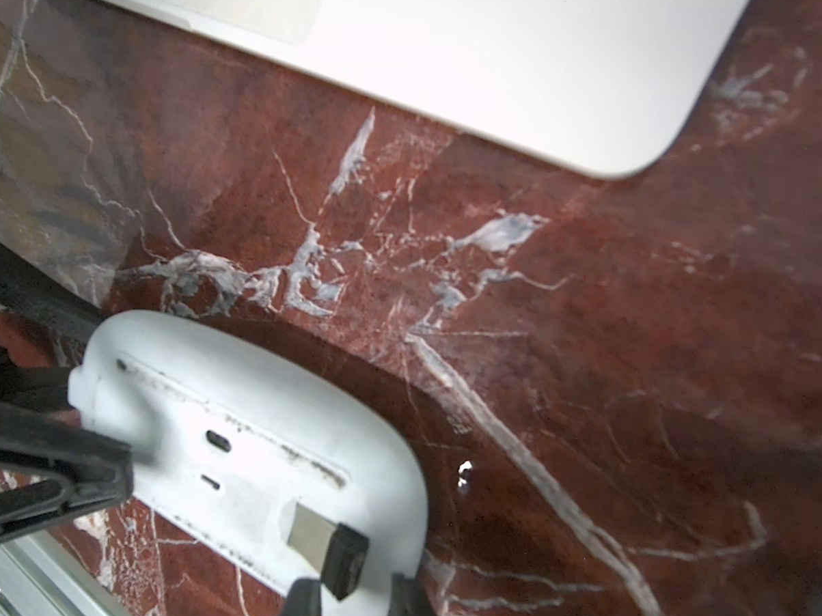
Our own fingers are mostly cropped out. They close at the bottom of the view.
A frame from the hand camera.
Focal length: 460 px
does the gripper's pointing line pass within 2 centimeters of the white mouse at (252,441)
No
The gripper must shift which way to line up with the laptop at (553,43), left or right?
right
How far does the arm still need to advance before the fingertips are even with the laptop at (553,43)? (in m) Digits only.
0.044
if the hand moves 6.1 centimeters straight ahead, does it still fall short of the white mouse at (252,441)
No
